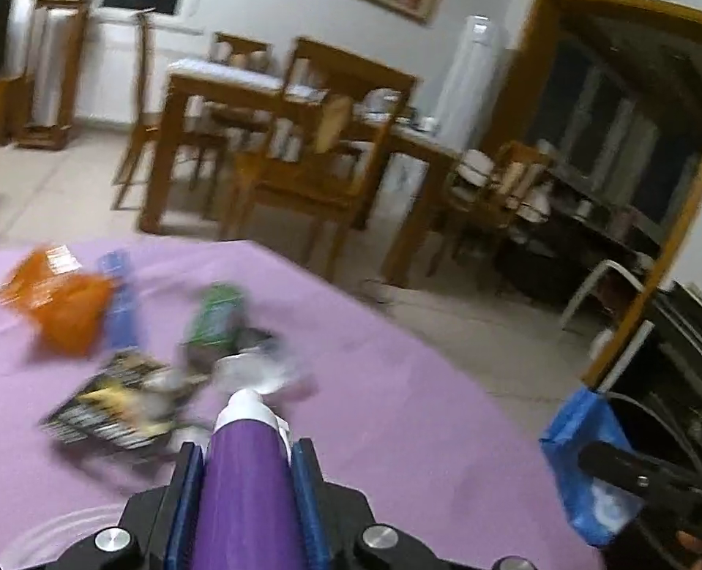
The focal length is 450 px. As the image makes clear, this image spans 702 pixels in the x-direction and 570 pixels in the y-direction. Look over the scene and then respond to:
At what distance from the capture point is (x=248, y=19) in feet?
10.18

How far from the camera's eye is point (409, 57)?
3.62 m

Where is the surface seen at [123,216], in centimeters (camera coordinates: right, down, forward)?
(-111.7, -37.4, 205.6)

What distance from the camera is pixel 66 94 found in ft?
8.39

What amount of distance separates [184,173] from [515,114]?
3011mm

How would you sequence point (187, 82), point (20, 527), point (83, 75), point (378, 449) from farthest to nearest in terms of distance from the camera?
point (83, 75)
point (187, 82)
point (378, 449)
point (20, 527)

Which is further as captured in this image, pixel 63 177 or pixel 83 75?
pixel 83 75

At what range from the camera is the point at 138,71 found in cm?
188.7

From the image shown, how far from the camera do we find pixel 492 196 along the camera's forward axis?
3182 mm

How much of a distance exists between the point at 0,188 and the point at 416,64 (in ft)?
10.97

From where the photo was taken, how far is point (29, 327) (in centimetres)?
24.7

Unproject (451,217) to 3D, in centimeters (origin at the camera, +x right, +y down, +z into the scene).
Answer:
(68.6, -45.9, 300.4)

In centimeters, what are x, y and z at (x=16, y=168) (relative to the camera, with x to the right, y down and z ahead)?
(-195.6, -79.5, 214.3)

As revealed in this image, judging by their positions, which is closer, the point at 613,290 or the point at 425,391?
the point at 425,391

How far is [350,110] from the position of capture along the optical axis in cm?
154.9

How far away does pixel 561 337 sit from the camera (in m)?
3.06

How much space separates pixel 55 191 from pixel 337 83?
5.421 feet

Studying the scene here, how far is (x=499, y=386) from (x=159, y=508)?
2.19m

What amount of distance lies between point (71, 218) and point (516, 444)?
214.9cm

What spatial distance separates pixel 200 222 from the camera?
2294 millimetres

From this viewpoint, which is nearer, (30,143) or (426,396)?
(426,396)

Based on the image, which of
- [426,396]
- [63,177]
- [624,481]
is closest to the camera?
[624,481]

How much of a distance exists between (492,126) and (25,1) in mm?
3937
